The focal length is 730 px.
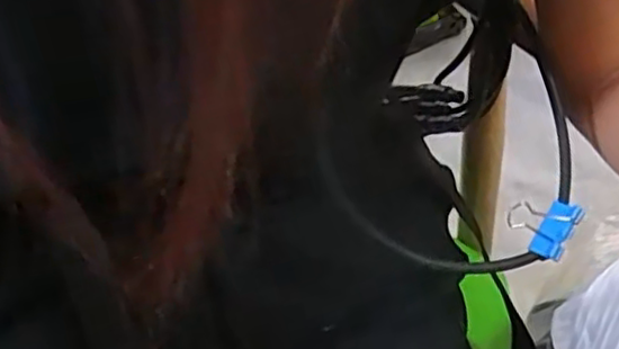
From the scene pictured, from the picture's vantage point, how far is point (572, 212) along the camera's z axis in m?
0.299

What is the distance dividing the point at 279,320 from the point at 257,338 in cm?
1.3

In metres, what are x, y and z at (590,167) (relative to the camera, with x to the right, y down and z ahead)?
(0.208, -0.005, 0.522)

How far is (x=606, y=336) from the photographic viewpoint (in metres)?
0.398

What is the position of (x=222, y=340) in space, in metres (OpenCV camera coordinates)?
(-0.039, 0.076, 0.348)

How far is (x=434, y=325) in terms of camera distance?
1.308 ft

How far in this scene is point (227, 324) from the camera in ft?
1.149

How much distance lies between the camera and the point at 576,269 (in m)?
0.511

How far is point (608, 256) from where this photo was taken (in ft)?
1.627

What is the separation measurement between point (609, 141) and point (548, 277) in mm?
243

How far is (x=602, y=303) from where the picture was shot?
0.409 m

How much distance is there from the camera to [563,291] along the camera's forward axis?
51.8 centimetres

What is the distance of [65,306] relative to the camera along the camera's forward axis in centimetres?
33.2

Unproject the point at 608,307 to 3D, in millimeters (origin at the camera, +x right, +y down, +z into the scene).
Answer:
(170, 77, 404)
